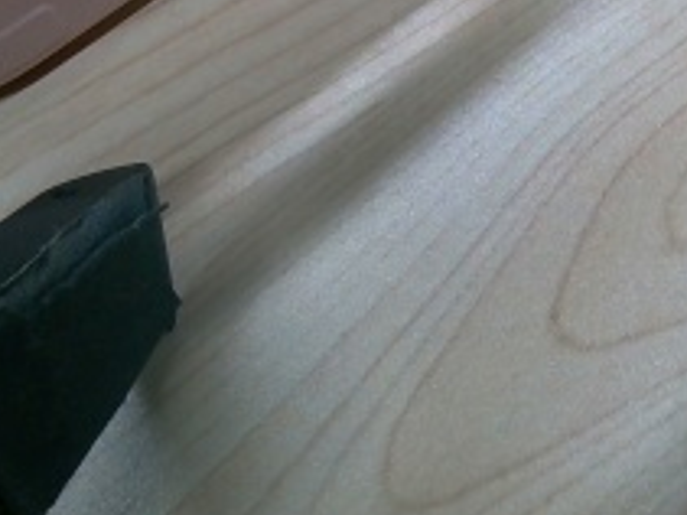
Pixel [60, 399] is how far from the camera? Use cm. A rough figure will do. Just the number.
7

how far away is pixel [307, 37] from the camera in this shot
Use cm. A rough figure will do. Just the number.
11

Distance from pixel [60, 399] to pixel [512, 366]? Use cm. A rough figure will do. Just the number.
5

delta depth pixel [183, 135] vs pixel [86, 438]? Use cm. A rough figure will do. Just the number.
3

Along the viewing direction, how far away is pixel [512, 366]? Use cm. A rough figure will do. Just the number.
9

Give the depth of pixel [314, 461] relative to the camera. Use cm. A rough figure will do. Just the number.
9

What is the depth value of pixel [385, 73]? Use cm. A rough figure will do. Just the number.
11

